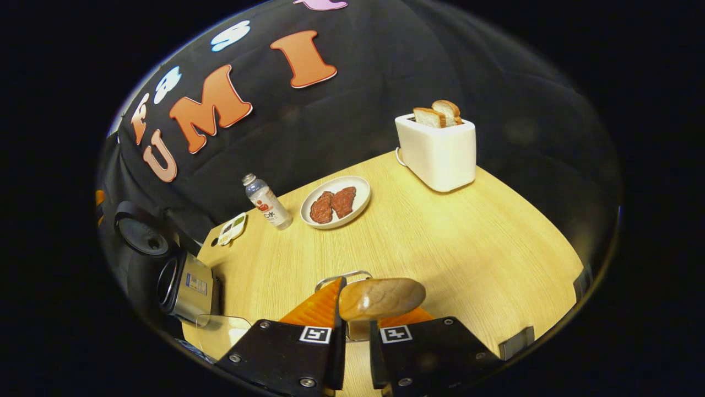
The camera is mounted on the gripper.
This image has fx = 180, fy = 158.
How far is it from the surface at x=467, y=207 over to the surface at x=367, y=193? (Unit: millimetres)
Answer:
approx 242 millimetres
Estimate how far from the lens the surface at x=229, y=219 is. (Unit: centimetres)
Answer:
Its depth is about 72.9 centimetres.
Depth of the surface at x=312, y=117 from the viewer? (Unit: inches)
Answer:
Maybe 20.8 inches.
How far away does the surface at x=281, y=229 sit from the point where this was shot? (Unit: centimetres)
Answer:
Roughly 47.7 centimetres from the viewpoint.
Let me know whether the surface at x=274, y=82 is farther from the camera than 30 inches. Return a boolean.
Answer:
False
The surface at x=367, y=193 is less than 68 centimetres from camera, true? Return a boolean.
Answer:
True
